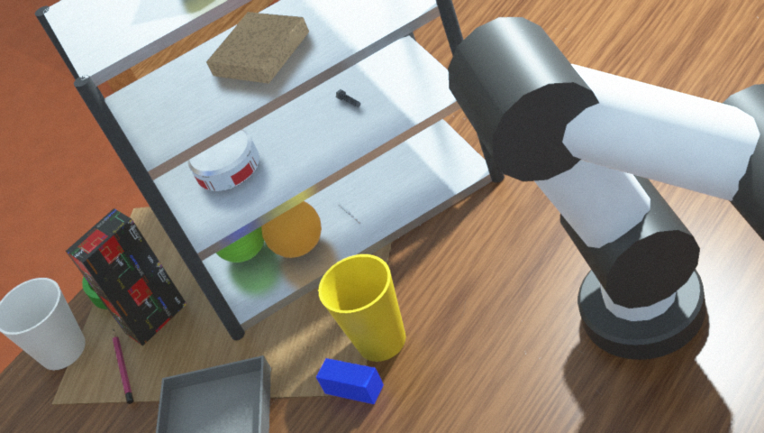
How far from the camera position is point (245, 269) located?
148.0cm

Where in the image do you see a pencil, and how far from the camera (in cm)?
(122, 368), 142.7 cm

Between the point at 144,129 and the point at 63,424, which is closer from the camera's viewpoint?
the point at 144,129

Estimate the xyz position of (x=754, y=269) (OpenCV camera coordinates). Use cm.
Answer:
(42.0, 5.9, 126.3)

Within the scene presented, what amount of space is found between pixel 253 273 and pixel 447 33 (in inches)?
16.19

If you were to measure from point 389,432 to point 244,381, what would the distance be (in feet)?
0.689

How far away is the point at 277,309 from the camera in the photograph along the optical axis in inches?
56.27

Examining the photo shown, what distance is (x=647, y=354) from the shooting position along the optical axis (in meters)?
1.211

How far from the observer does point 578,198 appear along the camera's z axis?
3.502 feet

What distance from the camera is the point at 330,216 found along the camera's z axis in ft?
4.927

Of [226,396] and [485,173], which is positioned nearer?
[226,396]

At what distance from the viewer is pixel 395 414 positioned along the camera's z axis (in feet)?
4.161

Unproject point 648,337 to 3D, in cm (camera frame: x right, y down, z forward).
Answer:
(28.5, 13.0, 119.8)

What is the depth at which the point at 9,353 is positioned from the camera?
2.860 meters

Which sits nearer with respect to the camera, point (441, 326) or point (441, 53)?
point (441, 326)

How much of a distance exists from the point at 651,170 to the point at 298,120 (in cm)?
57.6

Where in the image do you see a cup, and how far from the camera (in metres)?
(358, 290), 1.329 metres

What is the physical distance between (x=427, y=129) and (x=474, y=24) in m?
0.251

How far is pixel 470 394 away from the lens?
1.257m
